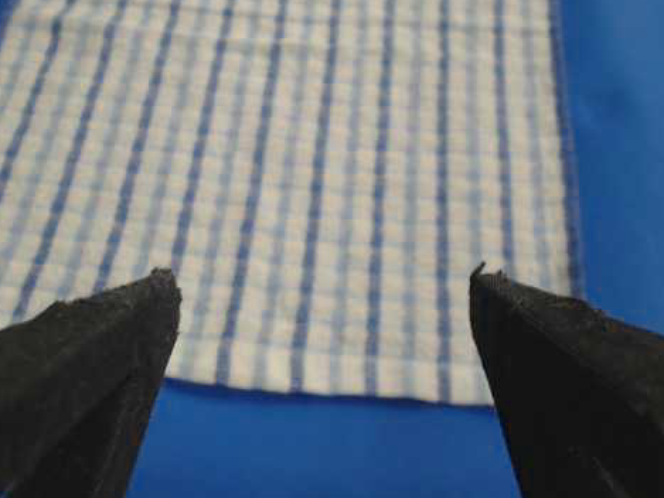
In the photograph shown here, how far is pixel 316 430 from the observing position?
33.0cm

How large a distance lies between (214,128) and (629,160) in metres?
0.187

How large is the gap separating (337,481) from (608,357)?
231 millimetres

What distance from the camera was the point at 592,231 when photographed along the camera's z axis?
0.384m

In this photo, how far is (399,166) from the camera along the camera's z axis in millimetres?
396

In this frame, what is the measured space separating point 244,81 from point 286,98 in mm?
23

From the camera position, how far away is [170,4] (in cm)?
44.9

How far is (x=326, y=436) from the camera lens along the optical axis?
0.329 m

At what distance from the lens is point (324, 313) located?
0.353m

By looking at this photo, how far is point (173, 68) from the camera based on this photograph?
42.8cm

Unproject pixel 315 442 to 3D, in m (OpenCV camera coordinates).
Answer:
(-0.006, 0.071, 0.328)

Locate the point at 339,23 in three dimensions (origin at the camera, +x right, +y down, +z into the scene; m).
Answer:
(0.003, -0.110, 0.440)

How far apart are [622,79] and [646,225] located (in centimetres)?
7.9

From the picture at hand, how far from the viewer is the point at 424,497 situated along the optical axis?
1.045 ft

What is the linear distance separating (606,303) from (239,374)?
14.9 centimetres

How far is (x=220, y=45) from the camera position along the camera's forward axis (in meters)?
0.436

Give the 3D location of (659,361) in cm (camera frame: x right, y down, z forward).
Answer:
(3.6, 1.3, 10.1)
